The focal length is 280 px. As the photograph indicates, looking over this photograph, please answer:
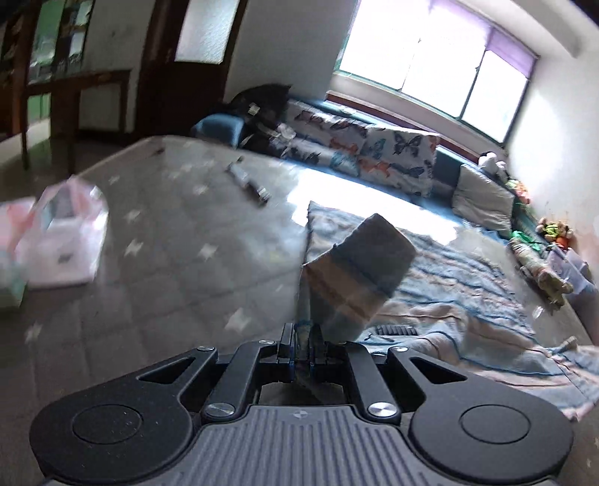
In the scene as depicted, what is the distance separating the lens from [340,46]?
5.164 feet

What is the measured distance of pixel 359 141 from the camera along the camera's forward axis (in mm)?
1746

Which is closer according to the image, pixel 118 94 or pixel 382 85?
pixel 118 94

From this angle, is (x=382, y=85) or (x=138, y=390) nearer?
(x=138, y=390)

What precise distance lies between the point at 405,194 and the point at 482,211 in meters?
0.687

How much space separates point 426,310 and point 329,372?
0.258m

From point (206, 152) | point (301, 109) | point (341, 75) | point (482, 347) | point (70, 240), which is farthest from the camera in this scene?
point (341, 75)

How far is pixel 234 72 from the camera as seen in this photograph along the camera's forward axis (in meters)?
1.725

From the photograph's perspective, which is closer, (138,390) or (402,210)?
(138,390)

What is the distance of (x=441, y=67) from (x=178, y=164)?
2.916m

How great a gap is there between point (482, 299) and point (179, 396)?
45.8cm

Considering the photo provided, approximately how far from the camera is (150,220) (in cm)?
31.8

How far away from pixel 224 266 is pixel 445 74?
3.063 metres

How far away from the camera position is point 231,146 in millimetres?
1275

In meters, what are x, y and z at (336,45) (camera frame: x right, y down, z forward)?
(0.248, -1.593, 1.566)

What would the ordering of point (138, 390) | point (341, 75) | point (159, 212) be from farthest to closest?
point (341, 75), point (159, 212), point (138, 390)

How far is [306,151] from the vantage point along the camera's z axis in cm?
163.0

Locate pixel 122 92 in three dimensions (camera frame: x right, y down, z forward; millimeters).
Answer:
(-1610, -1527, 1753)

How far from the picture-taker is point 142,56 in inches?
62.41

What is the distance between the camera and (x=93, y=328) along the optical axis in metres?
0.186

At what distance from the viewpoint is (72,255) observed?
0.195 meters

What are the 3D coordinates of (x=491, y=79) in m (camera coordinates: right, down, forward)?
(2.031, -1.971, 1.976)

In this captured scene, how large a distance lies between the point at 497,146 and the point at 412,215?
2.851 meters
